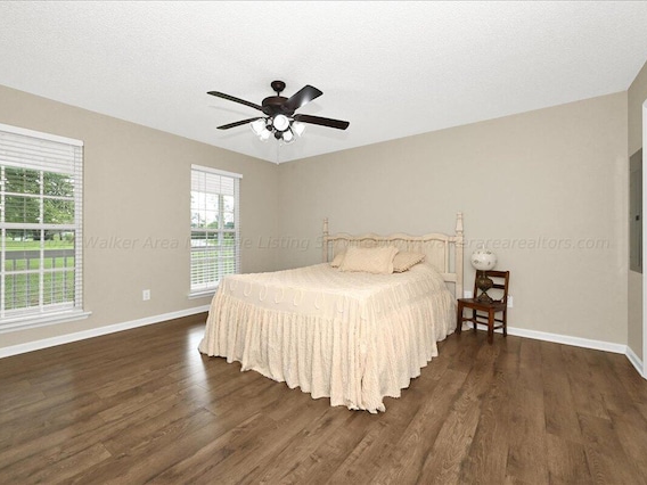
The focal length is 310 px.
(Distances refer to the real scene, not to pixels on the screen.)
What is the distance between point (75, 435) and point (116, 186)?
274 centimetres

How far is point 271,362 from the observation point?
7.97ft

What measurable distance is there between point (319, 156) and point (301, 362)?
365cm

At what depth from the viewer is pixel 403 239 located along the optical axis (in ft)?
13.8

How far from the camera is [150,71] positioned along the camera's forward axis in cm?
254

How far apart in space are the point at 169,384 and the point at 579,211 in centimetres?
406

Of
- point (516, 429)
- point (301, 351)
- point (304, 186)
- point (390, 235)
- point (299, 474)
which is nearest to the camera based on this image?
point (299, 474)

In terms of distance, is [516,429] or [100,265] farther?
[100,265]

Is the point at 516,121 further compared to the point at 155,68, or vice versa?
the point at 516,121

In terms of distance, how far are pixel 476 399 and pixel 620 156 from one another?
270 centimetres

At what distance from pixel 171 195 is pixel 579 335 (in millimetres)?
4918

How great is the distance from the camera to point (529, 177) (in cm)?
344

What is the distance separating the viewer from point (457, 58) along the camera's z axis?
2381 mm

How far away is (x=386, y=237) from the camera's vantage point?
4.35 m

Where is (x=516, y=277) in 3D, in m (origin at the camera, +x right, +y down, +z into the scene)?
(2.14, 0.39, 3.51)

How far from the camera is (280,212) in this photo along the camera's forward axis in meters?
5.60

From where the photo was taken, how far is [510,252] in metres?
3.54

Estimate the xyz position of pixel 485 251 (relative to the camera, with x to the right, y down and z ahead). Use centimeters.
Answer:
(179, 9, 349)

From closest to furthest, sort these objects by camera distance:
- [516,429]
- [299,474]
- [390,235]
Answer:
[299,474] < [516,429] < [390,235]

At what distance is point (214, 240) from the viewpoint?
15.5ft

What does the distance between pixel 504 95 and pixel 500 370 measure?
8.23 ft

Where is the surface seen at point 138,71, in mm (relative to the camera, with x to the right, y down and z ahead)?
(-1538, -1423, 2537)

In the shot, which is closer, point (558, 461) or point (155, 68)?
point (558, 461)
